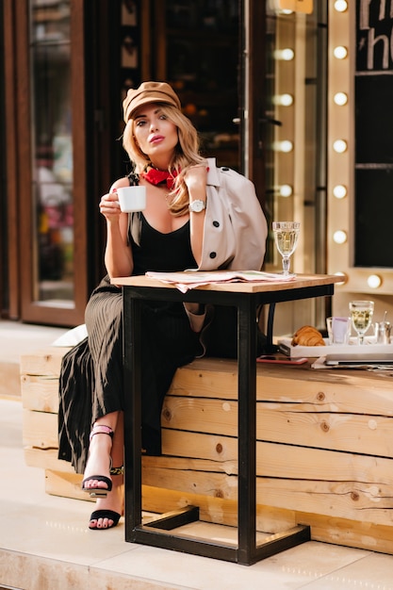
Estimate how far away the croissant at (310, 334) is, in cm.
489.6
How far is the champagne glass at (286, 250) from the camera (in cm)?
457.9
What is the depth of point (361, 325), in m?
4.680
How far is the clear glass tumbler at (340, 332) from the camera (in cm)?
484.0
